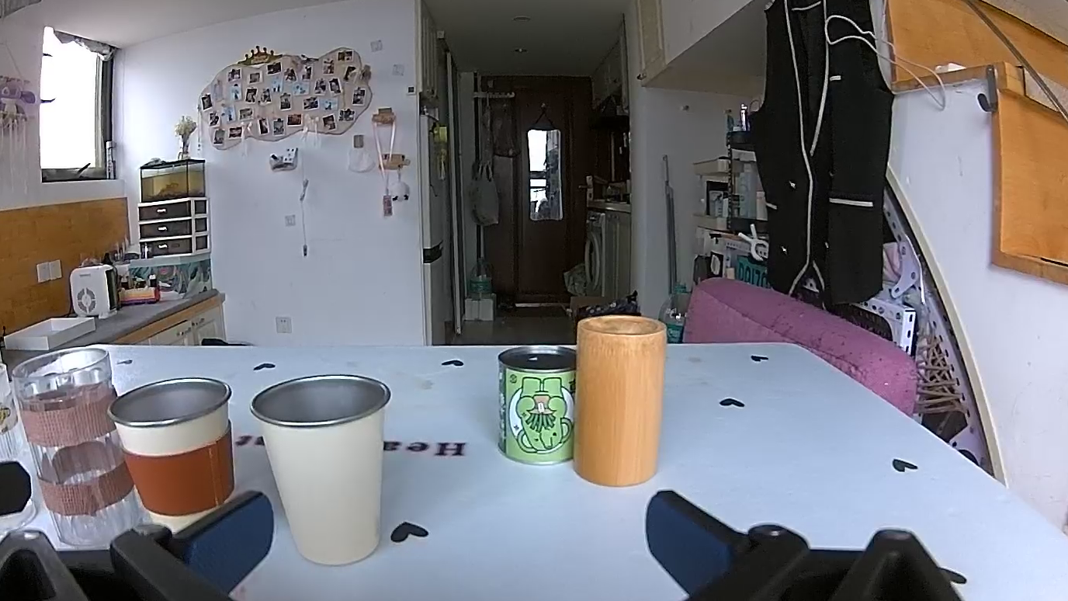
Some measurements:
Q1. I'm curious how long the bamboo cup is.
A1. It measures roughly 130 millimeters.

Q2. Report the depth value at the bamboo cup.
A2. The bamboo cup sits about 396 millimeters away.

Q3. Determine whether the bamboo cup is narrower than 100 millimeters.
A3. yep

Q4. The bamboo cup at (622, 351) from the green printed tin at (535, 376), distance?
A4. ~77 millimeters

